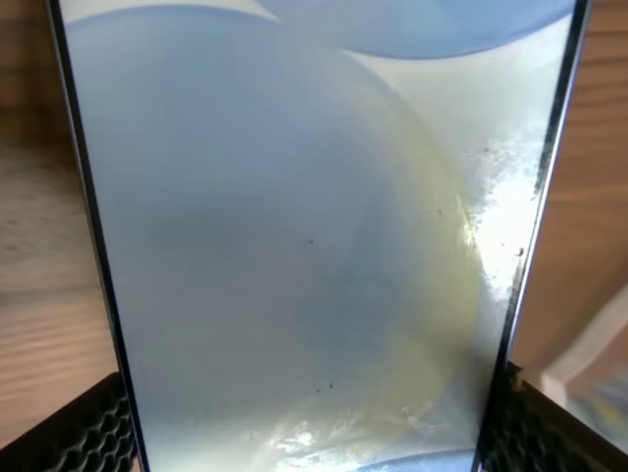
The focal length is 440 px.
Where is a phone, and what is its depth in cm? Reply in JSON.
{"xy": [316, 136], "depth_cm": 6.8}
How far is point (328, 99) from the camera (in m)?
0.066
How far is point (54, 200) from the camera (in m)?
0.099
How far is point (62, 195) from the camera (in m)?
0.099
